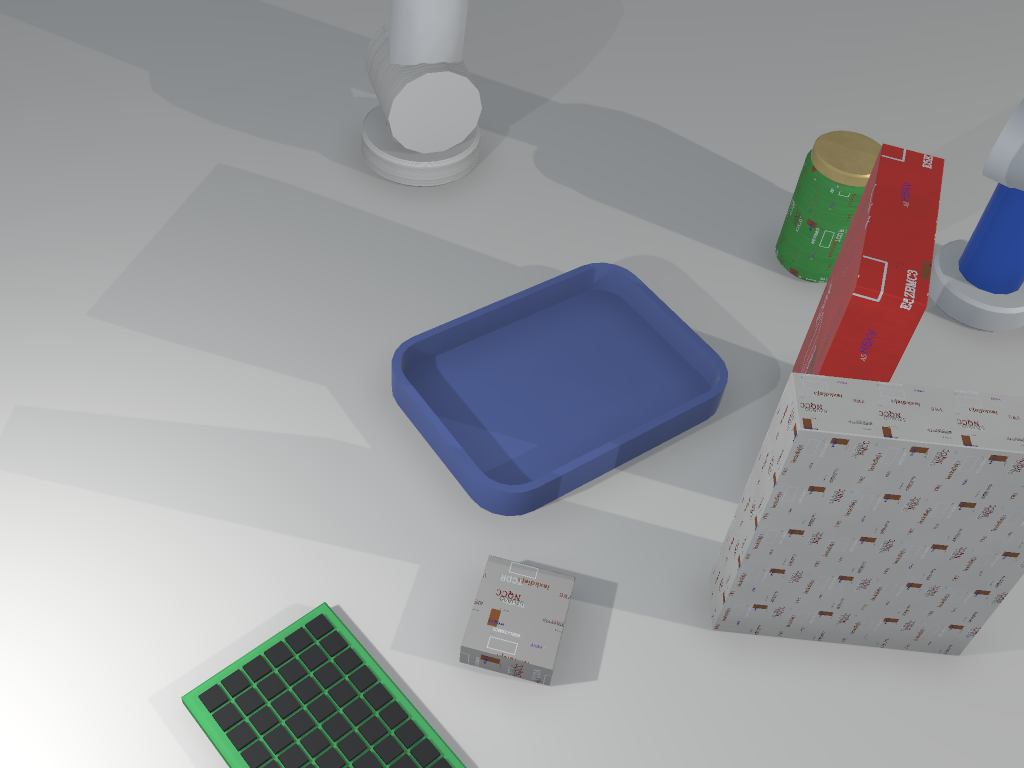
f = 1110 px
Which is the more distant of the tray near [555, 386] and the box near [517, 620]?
Looks like the tray.

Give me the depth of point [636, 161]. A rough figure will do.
Close to 1338 millimetres.

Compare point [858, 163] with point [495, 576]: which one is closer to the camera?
Point [495, 576] is in front.

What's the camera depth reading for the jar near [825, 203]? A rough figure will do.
It's about 1137 millimetres away.

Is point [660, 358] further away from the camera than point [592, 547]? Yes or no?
Yes

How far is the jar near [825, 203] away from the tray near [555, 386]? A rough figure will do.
It comes to 340 millimetres.

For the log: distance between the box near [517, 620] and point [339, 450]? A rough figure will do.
About 244 millimetres.

